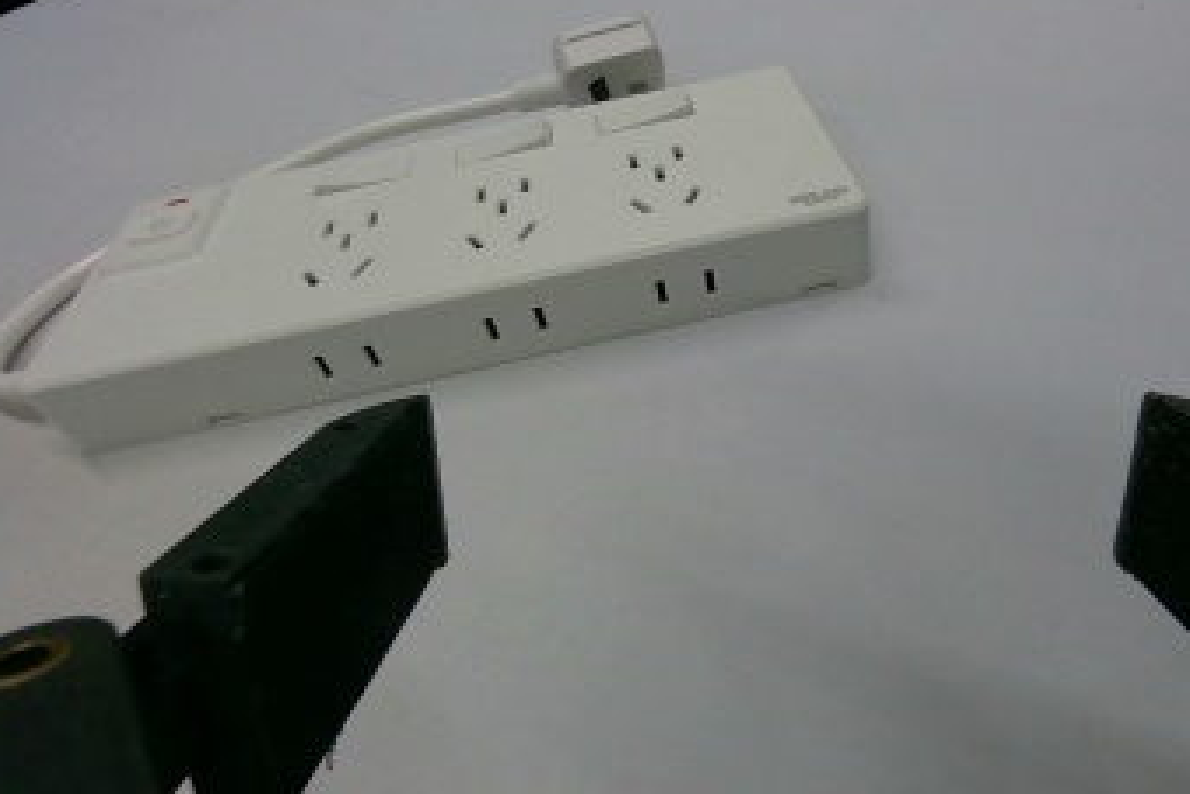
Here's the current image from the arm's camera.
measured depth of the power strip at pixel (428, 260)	19.4cm
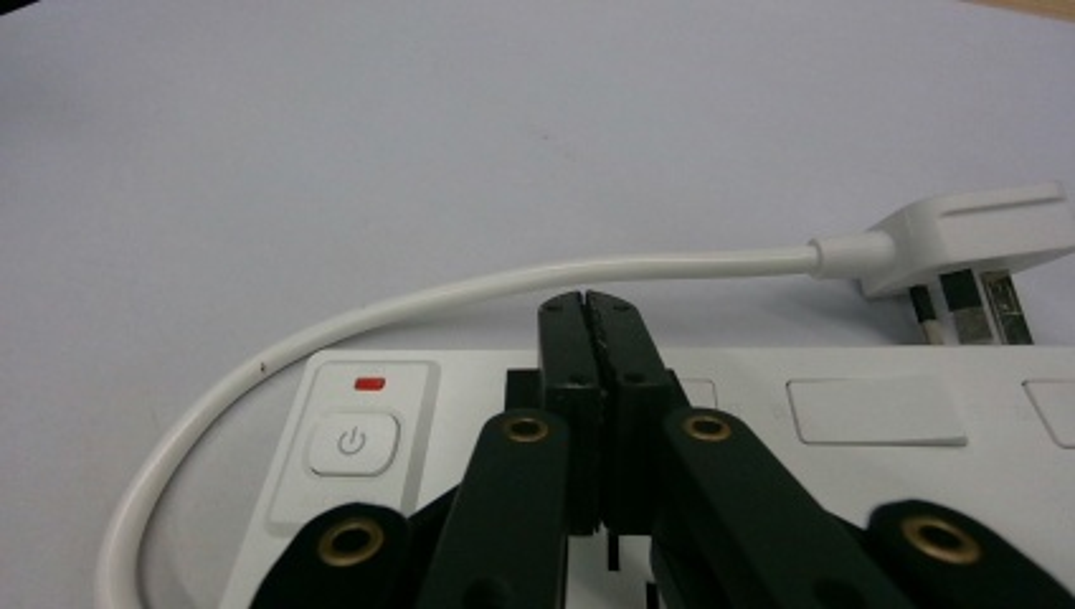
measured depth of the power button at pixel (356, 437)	11.2cm
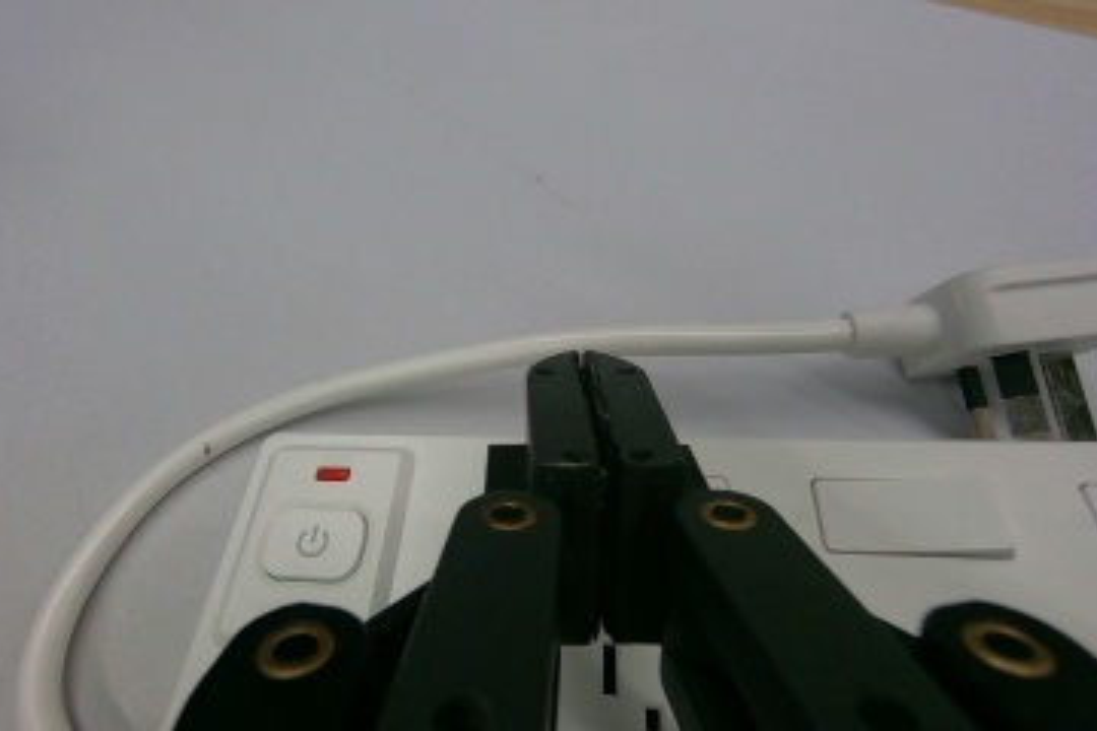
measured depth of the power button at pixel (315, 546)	11.6cm
